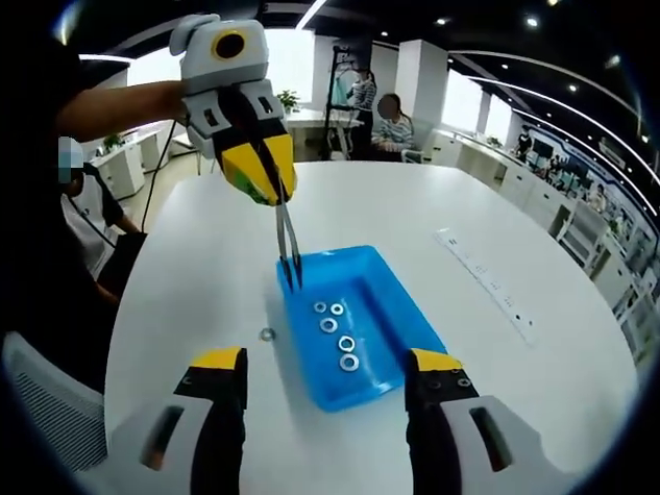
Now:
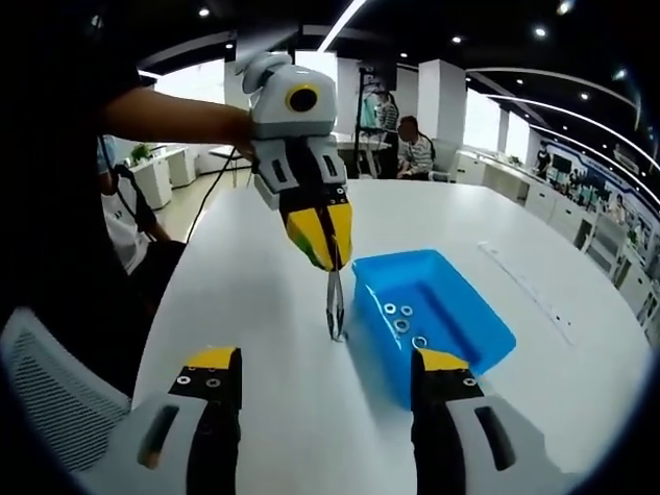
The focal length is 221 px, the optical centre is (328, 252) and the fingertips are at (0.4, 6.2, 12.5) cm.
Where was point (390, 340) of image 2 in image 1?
[314, 340]
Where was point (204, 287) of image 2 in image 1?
[161, 285]
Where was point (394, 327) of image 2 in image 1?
[320, 327]
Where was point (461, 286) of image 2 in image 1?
[393, 284]
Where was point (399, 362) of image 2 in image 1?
[320, 363]
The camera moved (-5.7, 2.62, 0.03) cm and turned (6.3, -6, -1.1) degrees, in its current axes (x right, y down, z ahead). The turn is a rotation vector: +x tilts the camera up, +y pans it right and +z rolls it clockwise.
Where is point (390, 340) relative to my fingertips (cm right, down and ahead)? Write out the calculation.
Same point in image 1: (314, 340)
Lens distortion: too large to triangulate
Estimated depth ≈ 17.2 cm
Right of the camera ≈ 5.3 cm
Down from the camera ≈ 7.4 cm
Offset = (right, down, depth) − fingertips = (5.3, 7.4, 17.2) − (0.4, 6.2, 12.5) = (4.9, 1.2, 4.7) cm
Between the fingers? no
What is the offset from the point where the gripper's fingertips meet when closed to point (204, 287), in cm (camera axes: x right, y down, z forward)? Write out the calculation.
Same point in image 1: (161, 285)
Lens distortion: too large to triangulate
Estimated depth ≈ 27.3 cm
Right of the camera ≈ -17.3 cm
Down from the camera ≈ 4.8 cm
Offset = (right, down, depth) − fingertips = (-17.3, 4.8, 27.3) − (0.4, 6.2, 12.5) = (-17.7, -1.4, 14.8) cm
Between the fingers? no
